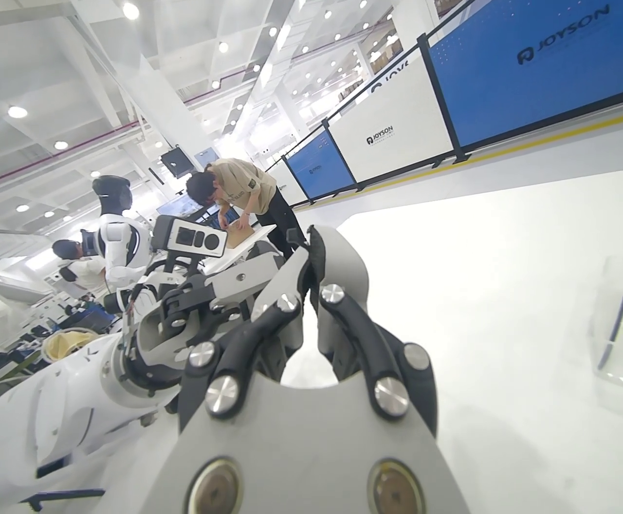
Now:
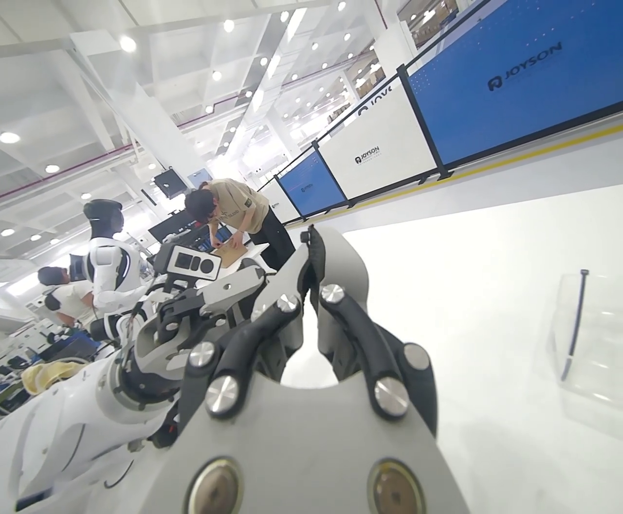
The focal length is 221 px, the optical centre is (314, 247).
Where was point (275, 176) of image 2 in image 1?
[283, 157]
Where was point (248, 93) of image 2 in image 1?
[256, 67]
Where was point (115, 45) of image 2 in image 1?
[118, 11]
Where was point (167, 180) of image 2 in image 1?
[174, 159]
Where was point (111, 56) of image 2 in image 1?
[114, 25]
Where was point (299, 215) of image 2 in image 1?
[306, 198]
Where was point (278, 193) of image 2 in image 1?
[285, 174]
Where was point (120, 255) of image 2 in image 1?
[130, 232]
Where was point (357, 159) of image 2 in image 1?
[369, 140]
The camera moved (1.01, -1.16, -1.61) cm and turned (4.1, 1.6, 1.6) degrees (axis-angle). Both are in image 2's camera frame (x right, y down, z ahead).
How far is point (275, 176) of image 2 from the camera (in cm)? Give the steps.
Match in image 1: (283, 157)
Lens distortion: small
Corrected for the turn = (283, 157) rotated by (-4.1, -1.6, -1.6) degrees = (275, 176)
Disparity in x = 275 - 275 = 0 px, too small to triangulate
Estimated depth ≈ 379.3 cm
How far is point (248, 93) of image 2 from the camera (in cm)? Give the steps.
Match in image 1: (256, 67)
Lens distortion: small
Corrected for the turn = (256, 67) rotated by (-4.1, -1.6, -1.6) degrees = (248, 92)
Disparity in y = 92 - 93 = -1 px, too small to triangulate
Estimated depth ≈ 568.6 cm
